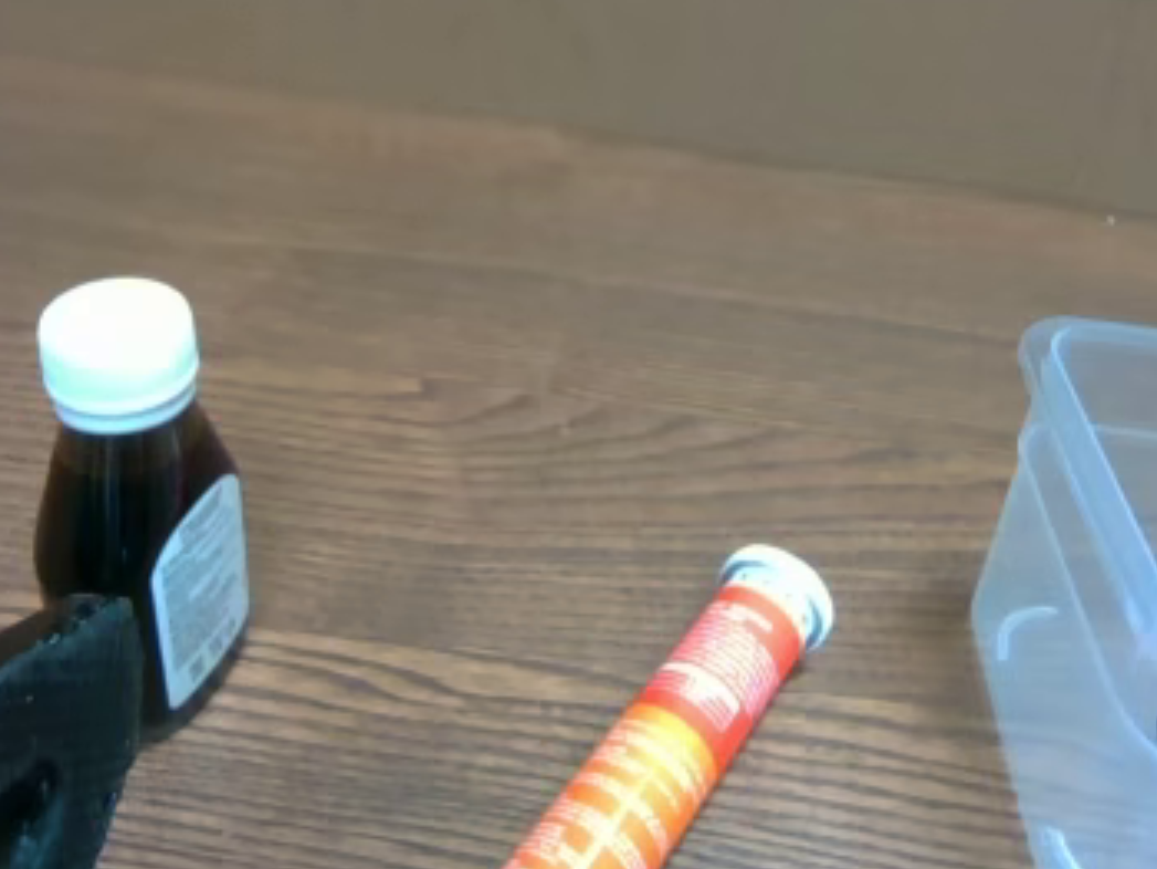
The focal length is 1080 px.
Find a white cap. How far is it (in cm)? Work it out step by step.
Location: (121, 330)
Opposite edges: (110, 279), (127, 434)
Span in the image = sqrt((127 - 110)^2 + (434 - 279)^2) = 156 px
True span ≈ 3.3 cm
Distance from the camera = focal length * true span / span in the image = 1080 * 3.3 / 156 = 22.8 cm
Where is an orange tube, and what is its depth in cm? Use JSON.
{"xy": [614, 824], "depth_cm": 22.6}
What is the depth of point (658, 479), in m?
0.369
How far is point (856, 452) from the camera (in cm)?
39.7
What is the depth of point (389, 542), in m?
0.326
